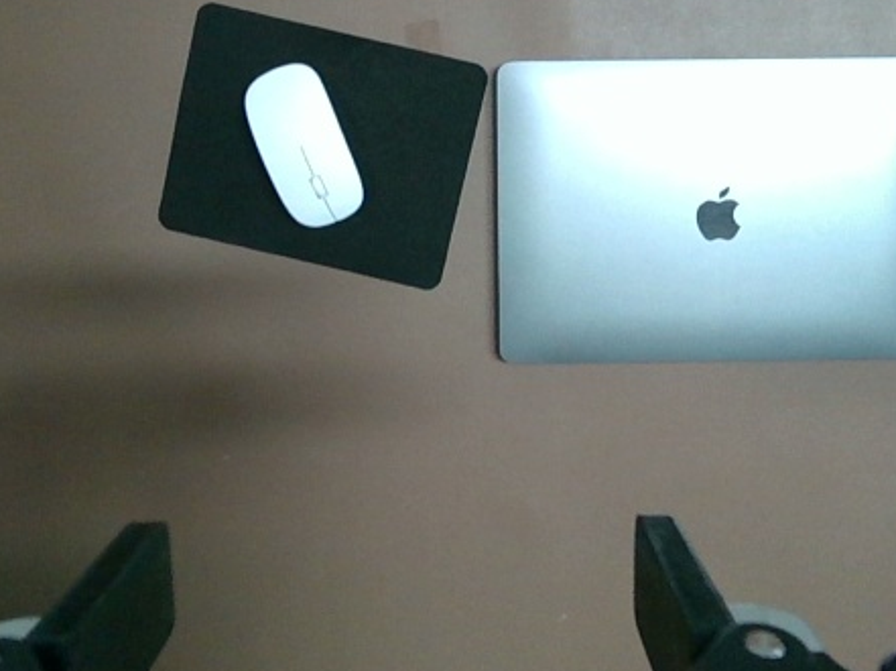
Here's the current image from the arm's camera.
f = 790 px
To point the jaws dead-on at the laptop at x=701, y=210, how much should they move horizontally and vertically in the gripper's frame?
17.9 cm to the right, 4.8 cm up.
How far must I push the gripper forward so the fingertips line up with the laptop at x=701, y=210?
38.7 cm.
